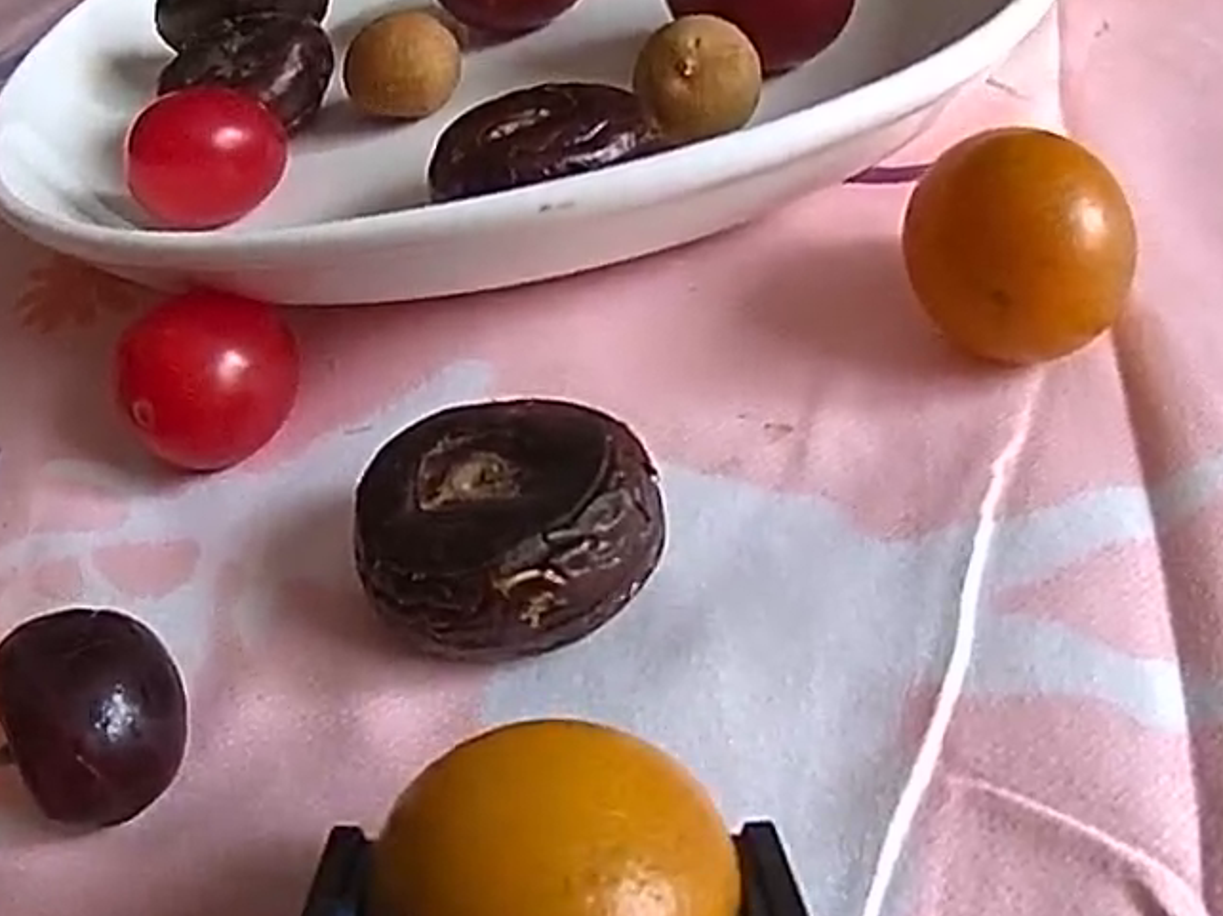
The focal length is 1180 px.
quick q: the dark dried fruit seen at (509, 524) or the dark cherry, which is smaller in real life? dark cherry
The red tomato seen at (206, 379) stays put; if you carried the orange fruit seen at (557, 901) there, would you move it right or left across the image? left
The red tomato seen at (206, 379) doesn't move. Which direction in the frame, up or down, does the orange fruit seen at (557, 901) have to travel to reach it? up
